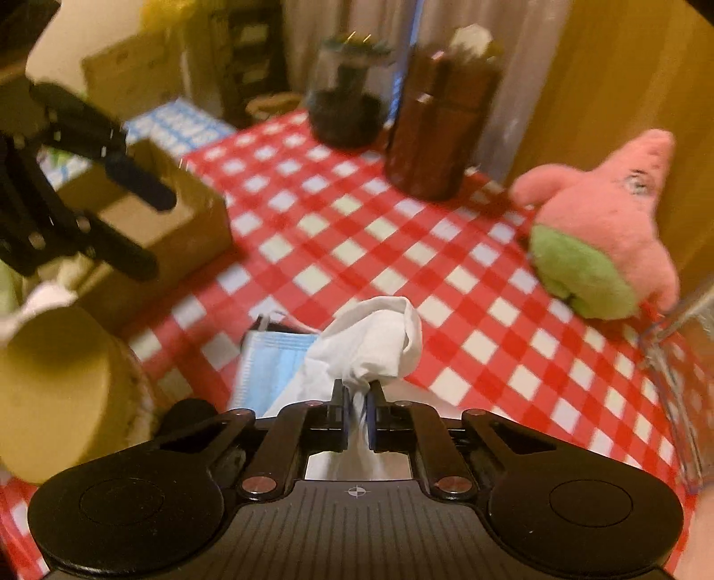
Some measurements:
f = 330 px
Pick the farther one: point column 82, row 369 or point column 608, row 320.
point column 608, row 320
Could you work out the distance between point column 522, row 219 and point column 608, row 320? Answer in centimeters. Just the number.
17.8
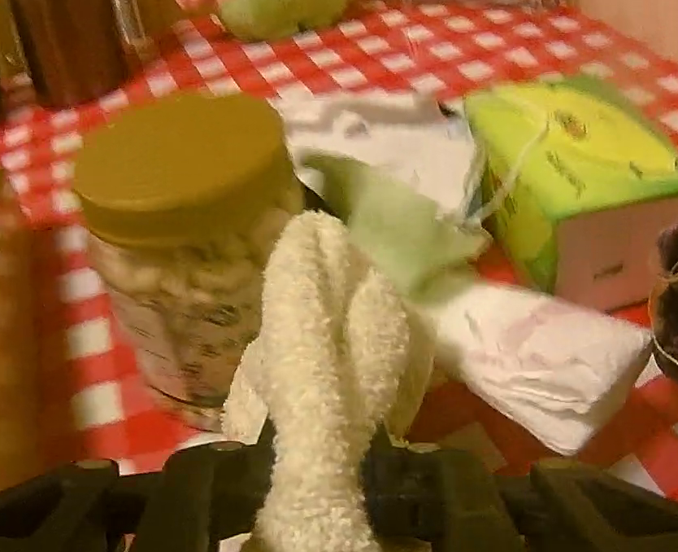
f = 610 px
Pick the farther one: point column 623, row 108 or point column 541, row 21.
point column 541, row 21
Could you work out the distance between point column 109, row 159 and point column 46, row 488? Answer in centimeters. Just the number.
17.5
